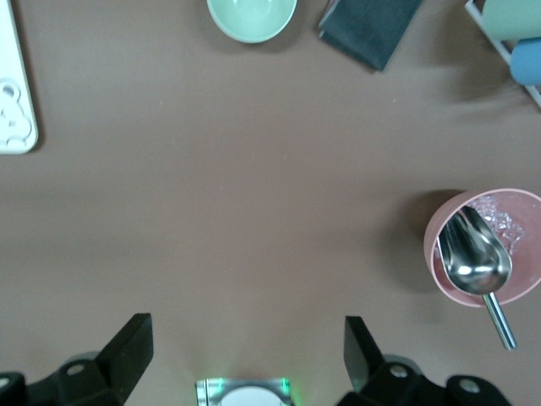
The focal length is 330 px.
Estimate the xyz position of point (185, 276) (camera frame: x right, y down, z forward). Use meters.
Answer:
(-0.161, 0.133, 0.603)

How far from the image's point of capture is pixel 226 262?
59.6 centimetres

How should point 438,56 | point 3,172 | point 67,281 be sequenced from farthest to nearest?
point 67,281
point 3,172
point 438,56

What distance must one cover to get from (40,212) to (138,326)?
0.554 m

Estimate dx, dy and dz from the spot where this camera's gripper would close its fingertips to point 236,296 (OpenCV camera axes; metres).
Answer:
(-0.058, 0.114, 0.452)

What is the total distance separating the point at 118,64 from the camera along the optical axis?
0.499 metres

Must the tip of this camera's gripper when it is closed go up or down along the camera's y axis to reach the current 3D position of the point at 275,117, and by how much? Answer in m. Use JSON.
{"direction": "up", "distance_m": 0.198}

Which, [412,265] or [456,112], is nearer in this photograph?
[456,112]

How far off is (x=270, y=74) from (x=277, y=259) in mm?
314

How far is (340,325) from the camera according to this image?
637 millimetres

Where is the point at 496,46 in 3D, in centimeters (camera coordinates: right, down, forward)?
(34.0, -24.0, 49.3)

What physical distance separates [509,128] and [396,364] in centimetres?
57.9

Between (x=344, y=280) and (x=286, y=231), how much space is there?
146 millimetres

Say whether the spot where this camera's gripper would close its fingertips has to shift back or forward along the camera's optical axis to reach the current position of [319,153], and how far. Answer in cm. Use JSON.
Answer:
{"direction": "forward", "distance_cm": 37.8}

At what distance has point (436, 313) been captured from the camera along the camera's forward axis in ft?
2.071

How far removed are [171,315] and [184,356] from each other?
99 millimetres

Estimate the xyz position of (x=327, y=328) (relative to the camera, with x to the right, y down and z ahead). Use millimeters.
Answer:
(107, 243, 639)

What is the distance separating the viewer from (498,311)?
1.659ft

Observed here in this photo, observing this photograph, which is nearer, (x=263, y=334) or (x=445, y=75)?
(x=445, y=75)

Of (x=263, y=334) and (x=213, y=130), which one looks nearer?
(x=213, y=130)

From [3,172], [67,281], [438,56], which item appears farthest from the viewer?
[67,281]

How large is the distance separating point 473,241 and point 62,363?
0.803m

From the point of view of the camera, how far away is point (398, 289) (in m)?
0.616

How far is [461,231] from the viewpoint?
20.42 inches

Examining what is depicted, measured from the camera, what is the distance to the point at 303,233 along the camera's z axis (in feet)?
1.909

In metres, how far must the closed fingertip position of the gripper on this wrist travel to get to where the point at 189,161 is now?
0.421

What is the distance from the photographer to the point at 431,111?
1.722 ft
